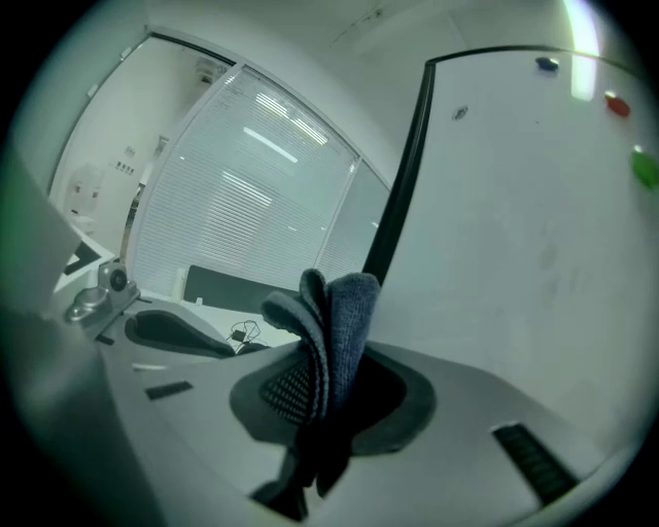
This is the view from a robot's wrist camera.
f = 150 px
Looking at this photo, what's the depth of the surface at (229,165) in centimeters?
Answer: 75.9 cm
Looking at this photo, what's the depth of the surface at (261,232) in centimeters?
Answer: 99.3 cm
Looking at this photo, what's the depth of the surface at (272,268) in centimeters?
Answer: 110.2 cm
Looking at this photo, what's the depth of the surface at (242,219) in centimeters?
Answer: 90.1 cm
Looking at this photo, what's the depth of the surface at (330,342) in centimeters?
Answer: 7.7 cm
Looking at this photo, what's the depth of the surface at (286,370) in centimeters?
Answer: 6.3 cm
